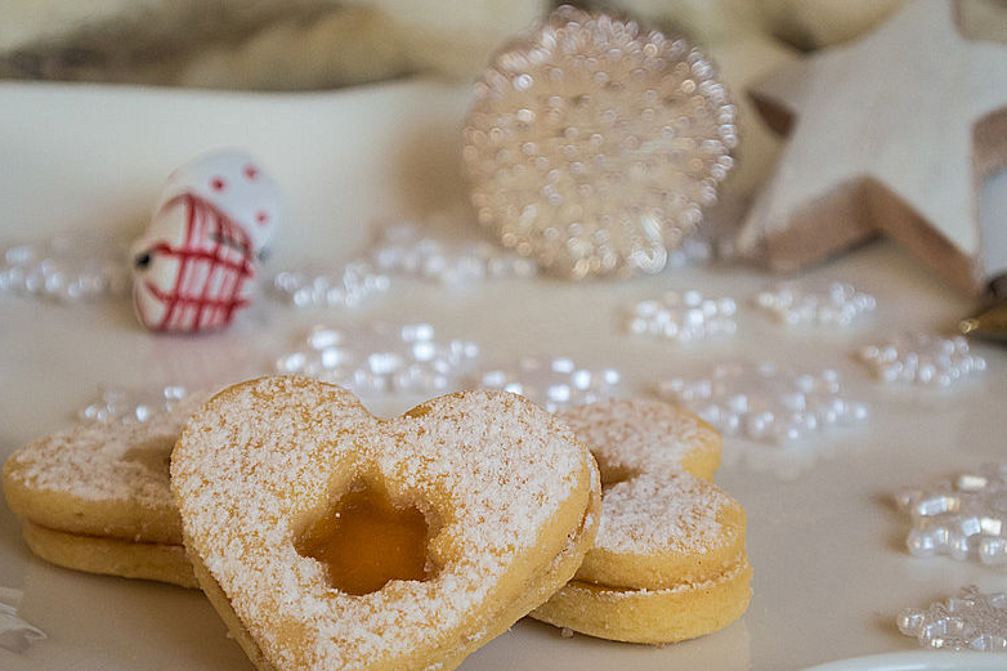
What width must the gripper clear to close on the red and white ornament at (205, 244)?
2.0 cm.
So how long's the red and white ornament at (205, 244)?
Options: 2.0 cm | 3.4 cm
3.4 cm
Teleop here, how wide is the apricot jam center so I can set the jaws?
1.5 cm.
